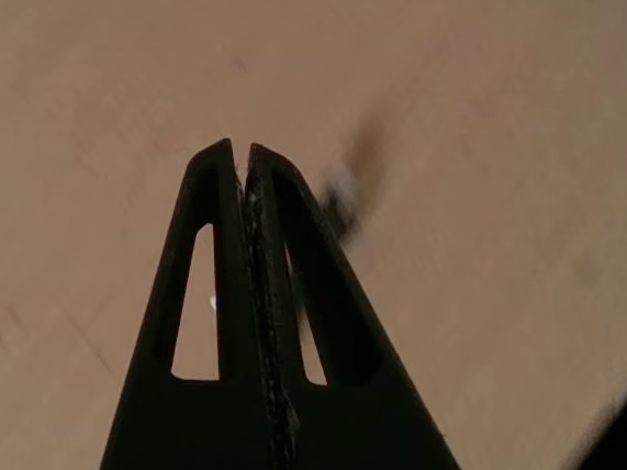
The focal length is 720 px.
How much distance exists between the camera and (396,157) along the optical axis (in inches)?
10.13

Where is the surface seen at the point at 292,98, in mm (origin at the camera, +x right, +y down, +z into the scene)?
(-9, -52, 271)

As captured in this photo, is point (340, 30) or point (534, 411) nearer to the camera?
point (534, 411)

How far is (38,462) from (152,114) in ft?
0.448

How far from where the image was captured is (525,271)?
9.41 inches

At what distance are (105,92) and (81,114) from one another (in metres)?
0.014

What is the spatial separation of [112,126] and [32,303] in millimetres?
77

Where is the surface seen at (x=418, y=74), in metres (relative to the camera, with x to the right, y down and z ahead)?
(0.037, -0.059, 0.269)

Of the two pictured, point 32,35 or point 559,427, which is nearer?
point 559,427

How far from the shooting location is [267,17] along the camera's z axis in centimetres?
28.5

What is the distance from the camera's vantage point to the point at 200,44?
11.22 inches

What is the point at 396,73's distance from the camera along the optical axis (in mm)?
269

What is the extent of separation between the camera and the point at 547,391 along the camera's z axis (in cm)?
22.7

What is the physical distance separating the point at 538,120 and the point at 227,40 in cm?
11.9

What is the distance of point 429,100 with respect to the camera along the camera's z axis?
0.264m

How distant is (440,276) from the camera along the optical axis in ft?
0.793

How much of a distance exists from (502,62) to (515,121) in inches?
0.96

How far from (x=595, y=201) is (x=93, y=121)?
0.184 metres

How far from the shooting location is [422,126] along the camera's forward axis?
0.261 meters

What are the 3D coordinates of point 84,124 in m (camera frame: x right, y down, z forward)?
(-0.094, -0.045, 0.280)
